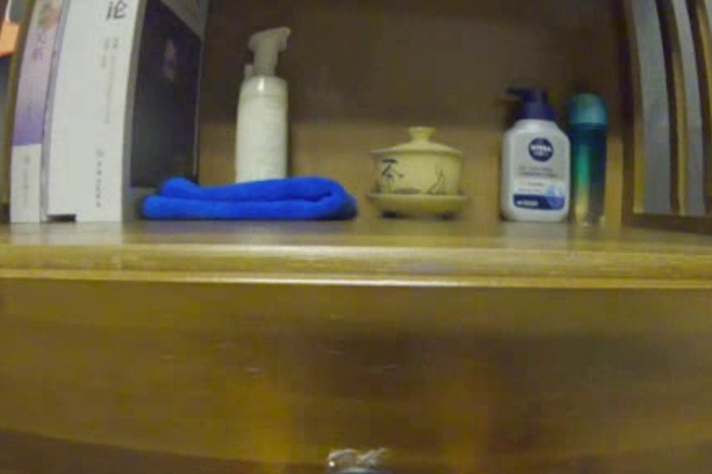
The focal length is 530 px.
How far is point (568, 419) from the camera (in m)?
0.153
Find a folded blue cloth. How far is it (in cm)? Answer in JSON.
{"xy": [247, 200], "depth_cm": 38.6}
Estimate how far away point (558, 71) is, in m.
0.503
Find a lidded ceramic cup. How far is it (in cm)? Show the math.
Position in the image: (419, 170)
Endpoints: (375, 172), (460, 172)
Size in pixels = 460 - 375 = 85 px
Real size: about 7.7 cm
Depth = focal length * real size / size in pixels = 530 * 7.7 / 85 = 48.0 cm
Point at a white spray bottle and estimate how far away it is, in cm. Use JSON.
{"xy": [262, 110], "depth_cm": 46.5}
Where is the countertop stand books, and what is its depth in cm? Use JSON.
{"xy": [112, 79], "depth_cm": 33.4}
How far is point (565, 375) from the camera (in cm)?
15.1
